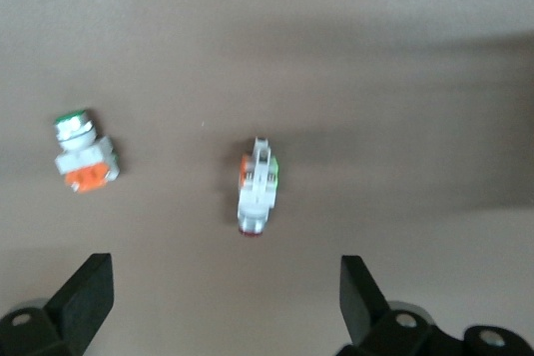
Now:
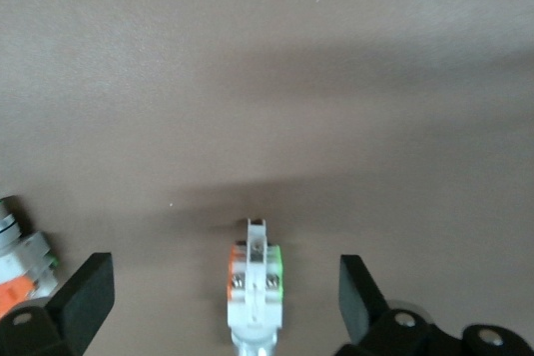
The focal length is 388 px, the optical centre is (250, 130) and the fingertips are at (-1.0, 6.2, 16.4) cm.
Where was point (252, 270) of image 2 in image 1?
[259, 168]
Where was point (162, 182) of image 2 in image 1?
[197, 108]
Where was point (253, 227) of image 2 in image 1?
[258, 142]
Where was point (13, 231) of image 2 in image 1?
[93, 132]
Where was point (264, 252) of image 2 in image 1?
[268, 158]
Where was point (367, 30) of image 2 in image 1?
[351, 10]
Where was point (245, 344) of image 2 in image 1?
[246, 218]
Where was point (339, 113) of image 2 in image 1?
[325, 71]
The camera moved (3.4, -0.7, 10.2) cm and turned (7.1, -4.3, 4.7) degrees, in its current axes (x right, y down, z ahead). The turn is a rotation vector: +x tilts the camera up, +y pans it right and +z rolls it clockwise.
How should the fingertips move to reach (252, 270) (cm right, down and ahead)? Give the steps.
In image 1: (259, 168)
Lens distortion: small
With the camera's turn undone = (259, 168) rotated by (-7.1, 4.3, -4.7) degrees = (294, 216)
Parallax in y = 216 - 270 = -54 px
Pixels from centre = 216 - 130 = 86 px
Depth = (focal length · move down - pixels from centre · move ahead) / parallax = (388 · (-0.7) - 86 · 10.2) / (-54) = (-271.6 - 877.2) / (-54) = -1148.8 / (-54) = 21.3 cm
Right of the camera = (x - centre x) · depth / focal length = (252 - 250) · 21.3 / 388 = 0.1 cm
Down from the camera = (y - centre y) · depth / focal length = (270 - 130) · 21.3 / 388 = 7.7 cm
From the fingertips = (right, down, depth) - fingertips = (0.1, 7.7, 21.3) - (-1.0, 6.2, 16.4) = (1.1, 1.5, 4.9) cm
Between the fingers? no
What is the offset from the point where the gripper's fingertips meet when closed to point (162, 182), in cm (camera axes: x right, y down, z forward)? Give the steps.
In image 1: (197, 108)
Lens distortion: small
With the camera's turn undone = (197, 108) rotated by (-7.1, 4.3, -4.7) degrees = (227, 159)
Parallax in x = 227 - 162 = 65 px
Pixels from centre = 227 - 250 = -23 px
Depth = (focal length · move right - pixels from centre · move ahead) / parallax = (388 · 3.4 - (-23) · 10.2) / 65 = (1319.2 - (-234.6)) / 65 = 1553.8 / 65 = 23.9 cm
Right of the camera = (x - centre x) · depth / focal length = (162 - 250) · 23.9 / 388 = -5.4 cm
Down from the camera = (y - centre y) · depth / focal length = (182 - 130) · 23.9 / 388 = 3.2 cm
From the fingertips = (right, down, depth) - fingertips = (-5.4, 3.2, 23.9) - (-1.0, 6.2, 16.4) = (-4.4, -3.0, 7.5) cm
Between the fingers? no
